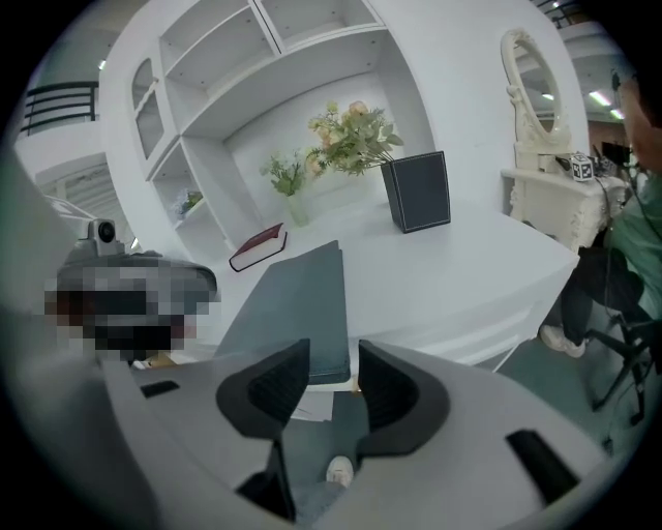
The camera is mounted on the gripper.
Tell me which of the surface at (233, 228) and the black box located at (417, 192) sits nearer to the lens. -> The black box located at (417, 192).
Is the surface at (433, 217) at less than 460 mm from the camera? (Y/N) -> Y.
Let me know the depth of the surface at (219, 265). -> 595 mm.
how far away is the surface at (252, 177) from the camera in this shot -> 602 mm.
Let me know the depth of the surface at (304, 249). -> 363 mm.
